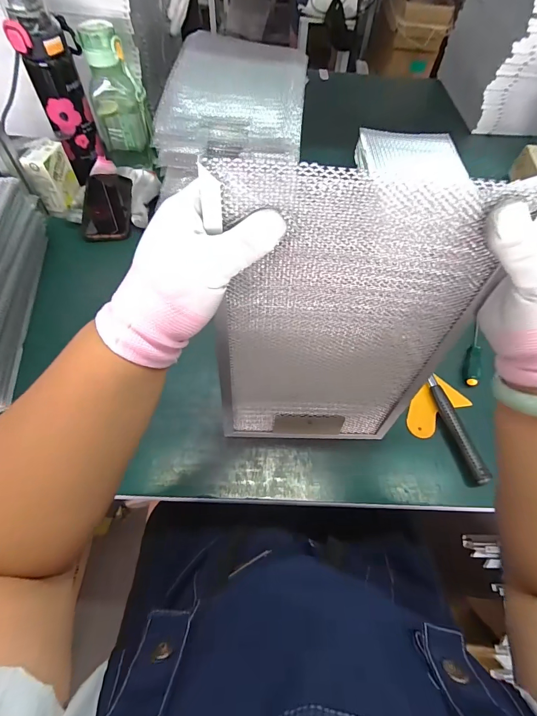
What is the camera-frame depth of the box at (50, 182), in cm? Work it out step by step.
Opposite edges: (31, 141), (67, 214)
Real size across the line of sight ≈ 14.3 cm
Size in the image = √((67 - 31)² + (214 - 141)²) = 81 px
Focal length ≈ 340 px
Depth = focal length · real size / size in the image = 340 · 14.3 / 81 = 60.0 cm
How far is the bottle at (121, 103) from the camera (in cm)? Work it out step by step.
Opposite edges: (100, 19), (133, 166)
Real size across the line of sight ≈ 27.3 cm
Size in the image = √((133 - 100)² + (166 - 19)²) = 151 px
Depth = focal length · real size / size in the image = 340 · 27.3 / 151 = 61.5 cm
